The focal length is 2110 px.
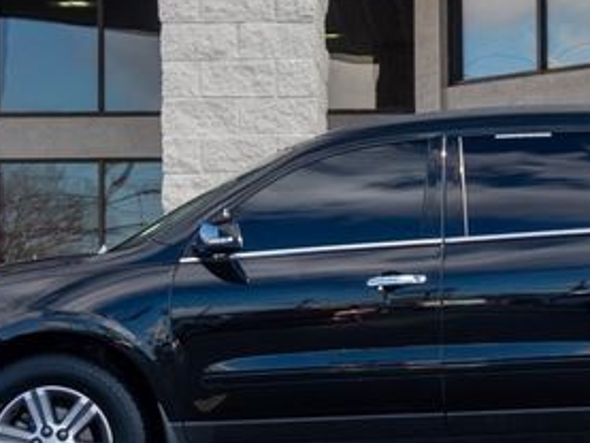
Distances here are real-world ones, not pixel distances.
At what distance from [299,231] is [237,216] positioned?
271mm

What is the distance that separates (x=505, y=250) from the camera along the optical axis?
29.4 feet

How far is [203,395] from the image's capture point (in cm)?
891

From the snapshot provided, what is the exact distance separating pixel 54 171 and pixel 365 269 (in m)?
11.9

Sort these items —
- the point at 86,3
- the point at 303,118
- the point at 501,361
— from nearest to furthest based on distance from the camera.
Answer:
the point at 501,361, the point at 303,118, the point at 86,3

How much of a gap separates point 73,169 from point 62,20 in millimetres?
1472

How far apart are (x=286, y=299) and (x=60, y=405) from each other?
106cm

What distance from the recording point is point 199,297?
8.92 m

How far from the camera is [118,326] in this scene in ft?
29.2

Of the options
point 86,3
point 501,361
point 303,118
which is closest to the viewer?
point 501,361

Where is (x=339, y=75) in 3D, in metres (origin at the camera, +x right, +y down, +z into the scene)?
(0.42, -1.38, 20.01)

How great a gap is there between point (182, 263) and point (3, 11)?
12.2m

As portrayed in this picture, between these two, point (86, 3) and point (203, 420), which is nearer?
point (203, 420)

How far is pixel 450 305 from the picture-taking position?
8.89 m

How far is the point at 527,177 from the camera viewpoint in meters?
9.12

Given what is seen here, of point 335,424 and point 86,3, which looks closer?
point 335,424

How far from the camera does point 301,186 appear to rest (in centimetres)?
912

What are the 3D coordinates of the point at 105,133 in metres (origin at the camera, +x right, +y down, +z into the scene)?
(-1.81, -0.85, 20.39)

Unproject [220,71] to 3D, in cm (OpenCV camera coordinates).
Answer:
(-41, -83, 1170)

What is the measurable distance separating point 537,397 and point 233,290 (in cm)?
136

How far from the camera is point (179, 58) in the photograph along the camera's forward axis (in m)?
11.7

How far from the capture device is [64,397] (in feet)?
29.5
